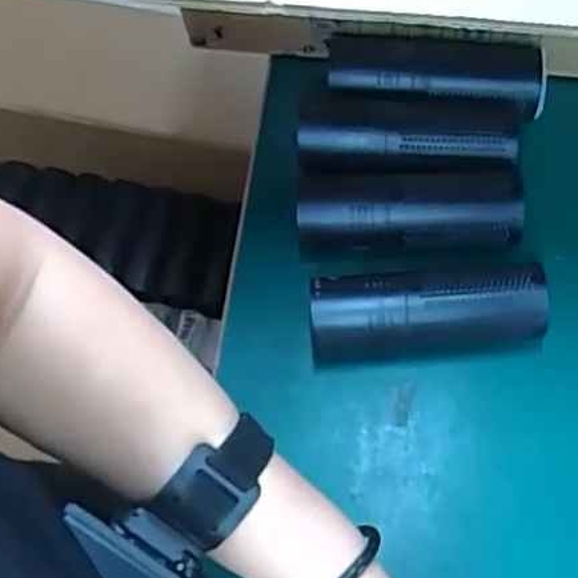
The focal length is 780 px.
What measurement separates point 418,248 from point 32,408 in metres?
0.325

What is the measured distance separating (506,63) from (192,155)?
22.06 inches

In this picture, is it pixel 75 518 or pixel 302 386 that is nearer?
pixel 75 518

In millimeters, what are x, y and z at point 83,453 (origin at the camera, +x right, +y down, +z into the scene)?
(-85, 69, 334)

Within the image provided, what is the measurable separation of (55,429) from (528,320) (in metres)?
0.330

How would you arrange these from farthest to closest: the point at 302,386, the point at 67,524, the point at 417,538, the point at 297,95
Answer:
1. the point at 297,95
2. the point at 302,386
3. the point at 417,538
4. the point at 67,524

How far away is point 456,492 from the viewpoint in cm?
52.0

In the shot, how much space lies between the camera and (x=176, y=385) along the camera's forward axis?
33.7cm

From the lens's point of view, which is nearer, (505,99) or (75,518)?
(75,518)

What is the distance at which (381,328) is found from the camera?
0.535 m

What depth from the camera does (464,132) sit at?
585 mm

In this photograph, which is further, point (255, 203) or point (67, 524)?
point (255, 203)

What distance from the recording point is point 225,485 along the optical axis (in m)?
0.329

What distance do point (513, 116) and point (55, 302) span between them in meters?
0.401

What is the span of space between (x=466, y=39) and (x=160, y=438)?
1.415 feet

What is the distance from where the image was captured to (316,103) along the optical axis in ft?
2.004

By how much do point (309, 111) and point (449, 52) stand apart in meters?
0.122

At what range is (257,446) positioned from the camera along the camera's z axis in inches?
13.74

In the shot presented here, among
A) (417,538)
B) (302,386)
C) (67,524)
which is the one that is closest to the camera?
(67,524)

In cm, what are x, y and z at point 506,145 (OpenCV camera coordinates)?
(16.4, -10.7, 58.1)

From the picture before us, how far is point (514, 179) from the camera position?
1.876ft

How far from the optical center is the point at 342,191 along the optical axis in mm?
575

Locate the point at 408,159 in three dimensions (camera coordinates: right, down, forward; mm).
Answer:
(89, -95, 578)
